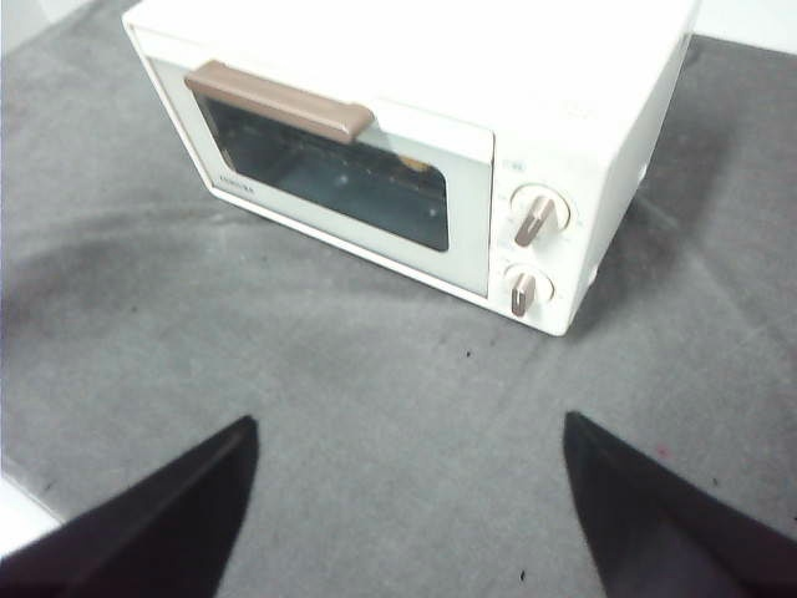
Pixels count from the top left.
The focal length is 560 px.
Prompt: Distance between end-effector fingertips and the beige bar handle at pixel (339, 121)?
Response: About 264 mm

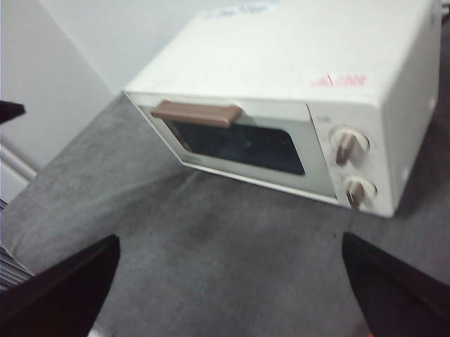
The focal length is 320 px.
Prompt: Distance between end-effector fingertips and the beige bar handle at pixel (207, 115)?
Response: About 257 mm

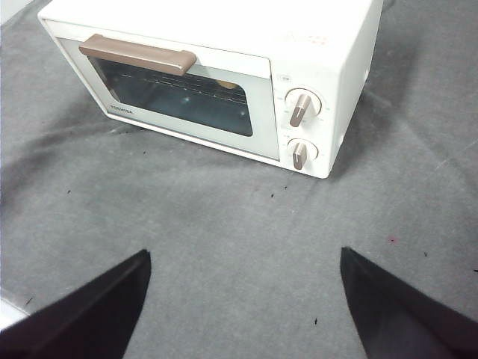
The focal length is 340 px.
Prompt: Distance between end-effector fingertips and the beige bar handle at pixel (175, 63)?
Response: About 267 mm

